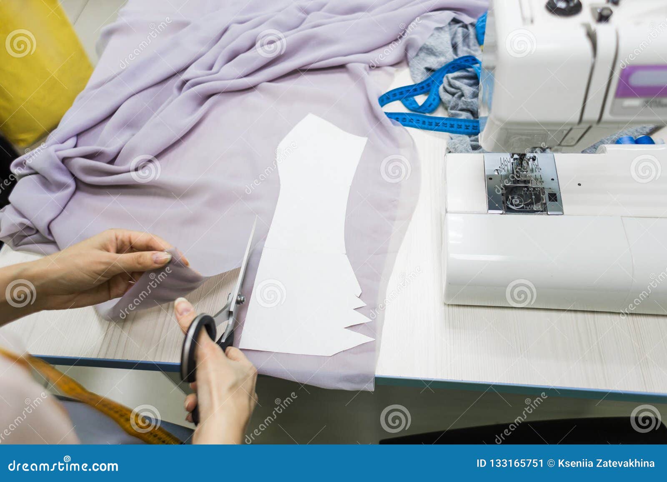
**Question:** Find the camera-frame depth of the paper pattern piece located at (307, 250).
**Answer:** Maybe 84.5 cm.

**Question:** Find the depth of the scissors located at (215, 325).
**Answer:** Maybe 72.0 cm.

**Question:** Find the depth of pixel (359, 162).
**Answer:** Maybe 93.5 cm.

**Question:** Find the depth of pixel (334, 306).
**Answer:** Maybe 80.2 cm.

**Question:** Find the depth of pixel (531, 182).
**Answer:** Maybe 79.5 cm.

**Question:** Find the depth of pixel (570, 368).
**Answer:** Maybe 74.1 cm.

